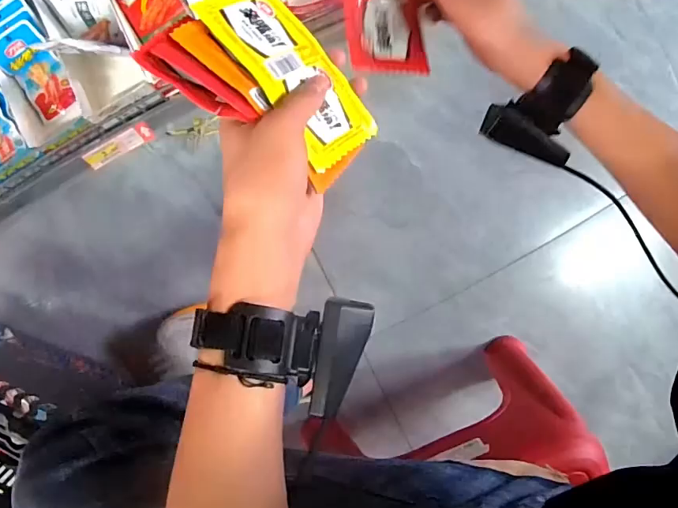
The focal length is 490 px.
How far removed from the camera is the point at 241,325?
0.802ft

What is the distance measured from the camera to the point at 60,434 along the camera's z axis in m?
0.282

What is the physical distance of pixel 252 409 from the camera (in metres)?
0.238

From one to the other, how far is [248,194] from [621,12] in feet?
2.859

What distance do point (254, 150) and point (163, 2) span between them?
0.352m

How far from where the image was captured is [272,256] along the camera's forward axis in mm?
259

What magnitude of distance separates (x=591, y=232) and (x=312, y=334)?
68.6 cm

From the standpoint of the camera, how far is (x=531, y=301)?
0.758 m

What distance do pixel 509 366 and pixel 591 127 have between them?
406 mm

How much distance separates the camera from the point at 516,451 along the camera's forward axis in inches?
18.41

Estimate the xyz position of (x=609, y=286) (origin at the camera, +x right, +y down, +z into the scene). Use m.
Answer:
(0.485, 0.065, 0.770)

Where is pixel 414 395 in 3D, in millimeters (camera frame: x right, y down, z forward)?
(121, 227, 747)

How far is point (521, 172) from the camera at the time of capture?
740 mm

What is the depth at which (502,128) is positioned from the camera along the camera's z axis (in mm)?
340

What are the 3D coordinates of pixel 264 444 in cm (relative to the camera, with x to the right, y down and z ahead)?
(-3.9, 10.2, 24.1)

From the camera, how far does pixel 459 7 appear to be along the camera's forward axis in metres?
0.304
